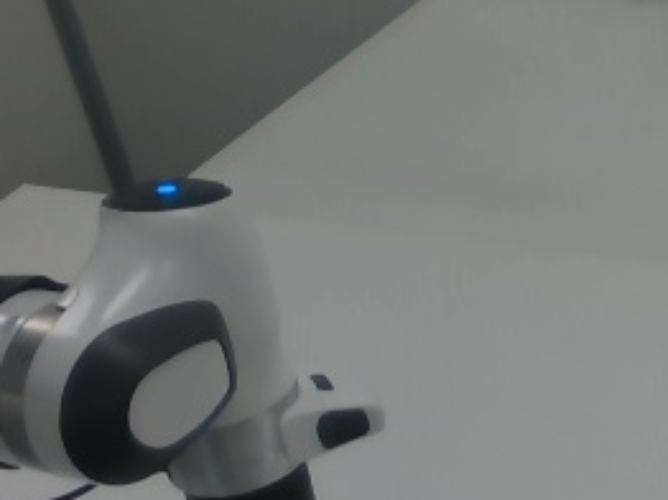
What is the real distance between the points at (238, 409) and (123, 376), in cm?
10.8
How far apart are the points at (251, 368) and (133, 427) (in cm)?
10.3
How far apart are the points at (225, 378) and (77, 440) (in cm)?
9.0
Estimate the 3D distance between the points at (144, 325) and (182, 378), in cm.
3.4
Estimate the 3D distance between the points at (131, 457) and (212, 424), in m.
0.087
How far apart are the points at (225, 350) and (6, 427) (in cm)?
12.0
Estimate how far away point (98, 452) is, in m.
0.776
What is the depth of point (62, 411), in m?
0.764
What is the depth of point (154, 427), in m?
0.790
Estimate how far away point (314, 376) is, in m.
0.931
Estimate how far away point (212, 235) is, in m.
0.829
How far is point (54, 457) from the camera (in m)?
0.780
